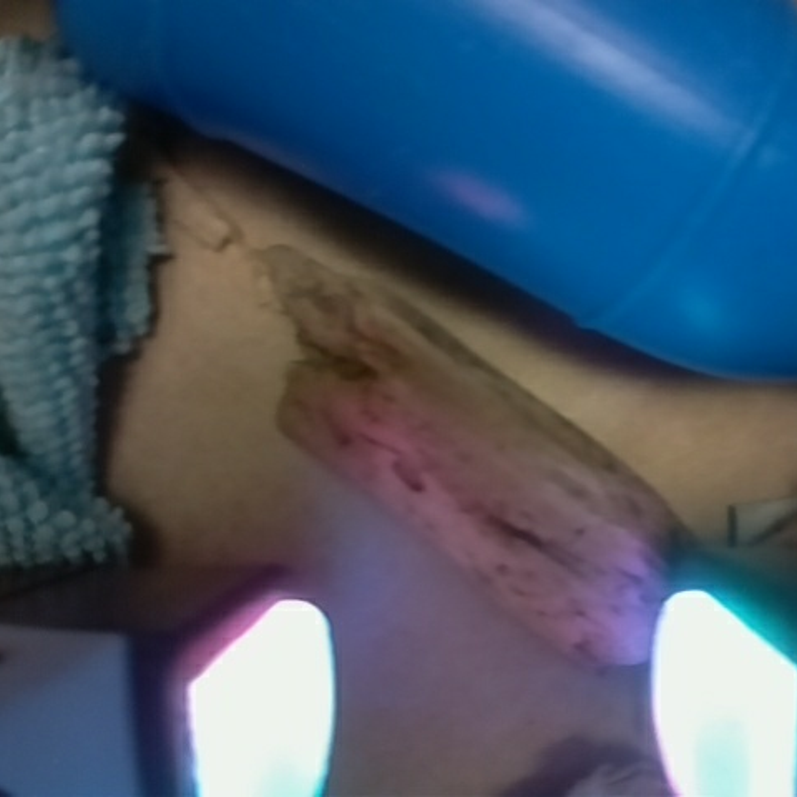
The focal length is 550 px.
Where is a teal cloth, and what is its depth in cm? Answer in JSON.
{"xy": [37, 331], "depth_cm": 5.3}
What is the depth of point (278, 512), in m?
0.069
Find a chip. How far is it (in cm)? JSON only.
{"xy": [467, 482], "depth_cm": 5.9}
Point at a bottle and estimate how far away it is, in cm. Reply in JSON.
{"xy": [601, 148], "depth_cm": 4.0}
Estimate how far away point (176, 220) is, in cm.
6.3
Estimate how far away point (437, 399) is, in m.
0.058
